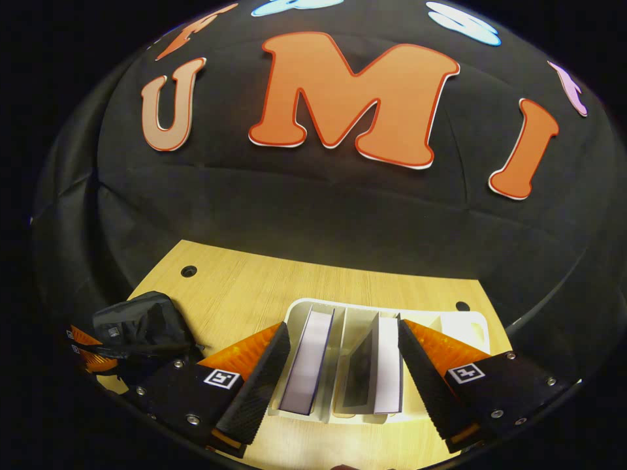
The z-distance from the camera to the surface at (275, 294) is 51.1 cm.
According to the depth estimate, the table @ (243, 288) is 52.3 cm from the camera.
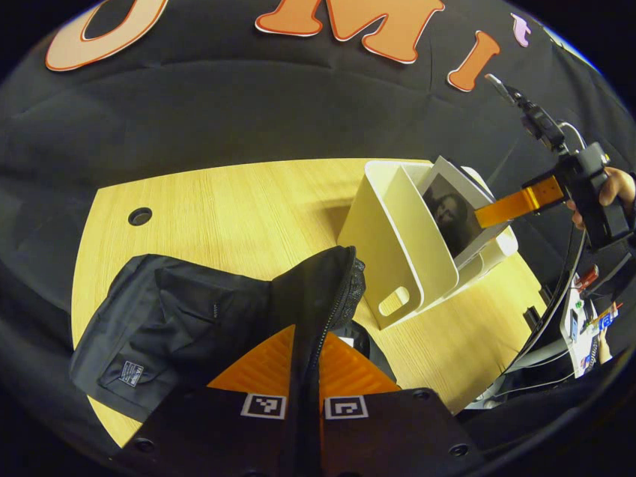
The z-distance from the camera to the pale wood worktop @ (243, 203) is 50.5 cm.
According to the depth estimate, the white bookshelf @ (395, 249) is 32.2 cm from the camera.
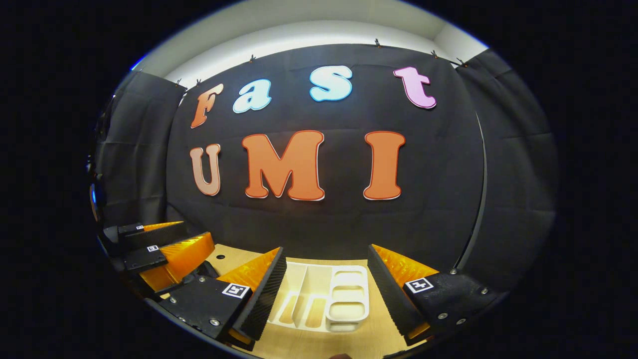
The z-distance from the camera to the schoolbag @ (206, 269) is 46.7 cm.
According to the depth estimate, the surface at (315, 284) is 42.3 cm from the camera.
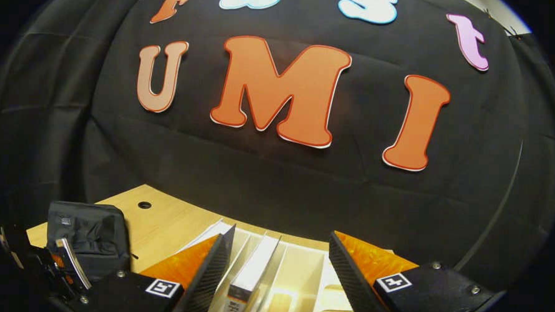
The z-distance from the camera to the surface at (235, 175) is 63.9 cm.
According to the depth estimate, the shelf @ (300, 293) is 35.9 cm from the camera.
